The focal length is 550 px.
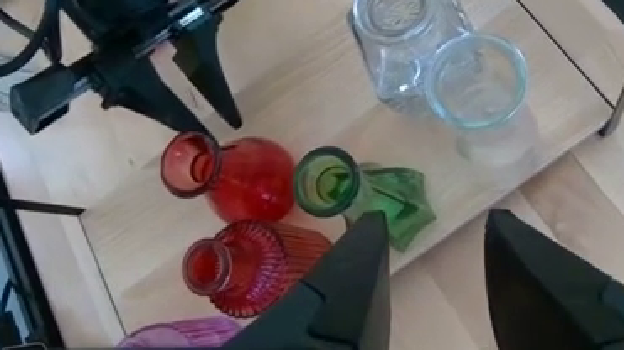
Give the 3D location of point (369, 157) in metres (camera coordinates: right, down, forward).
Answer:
(0.043, -0.014, 0.404)

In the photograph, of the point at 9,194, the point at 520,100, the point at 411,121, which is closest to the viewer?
the point at 520,100

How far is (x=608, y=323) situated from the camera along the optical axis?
0.198 feet

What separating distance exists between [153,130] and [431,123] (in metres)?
0.285

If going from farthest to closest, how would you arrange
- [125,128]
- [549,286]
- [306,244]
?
[125,128] > [306,244] > [549,286]

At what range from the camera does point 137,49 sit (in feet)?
1.153

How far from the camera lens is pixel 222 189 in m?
0.322

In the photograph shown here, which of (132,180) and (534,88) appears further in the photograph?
(132,180)

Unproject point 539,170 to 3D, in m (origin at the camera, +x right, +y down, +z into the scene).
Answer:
(0.171, -0.003, 0.394)

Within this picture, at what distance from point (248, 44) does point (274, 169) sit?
22.5cm

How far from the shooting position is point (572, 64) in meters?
0.359

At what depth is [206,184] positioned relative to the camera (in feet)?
1.030

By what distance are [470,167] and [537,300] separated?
312 mm

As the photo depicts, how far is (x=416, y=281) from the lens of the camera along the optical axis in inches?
16.44

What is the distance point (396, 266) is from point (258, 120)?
0.164 m

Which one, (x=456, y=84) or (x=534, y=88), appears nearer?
(x=456, y=84)

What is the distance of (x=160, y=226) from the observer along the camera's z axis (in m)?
0.469

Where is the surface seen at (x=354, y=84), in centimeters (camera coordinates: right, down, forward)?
(3.3, -7.0, 42.0)

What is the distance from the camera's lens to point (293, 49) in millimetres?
450

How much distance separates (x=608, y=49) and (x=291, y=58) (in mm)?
249

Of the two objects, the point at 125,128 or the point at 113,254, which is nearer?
the point at 113,254

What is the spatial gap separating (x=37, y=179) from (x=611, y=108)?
54.7 centimetres

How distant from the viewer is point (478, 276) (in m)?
0.399
